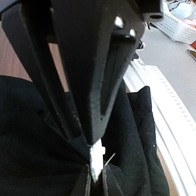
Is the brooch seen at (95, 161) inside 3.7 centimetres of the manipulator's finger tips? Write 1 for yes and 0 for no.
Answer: 1
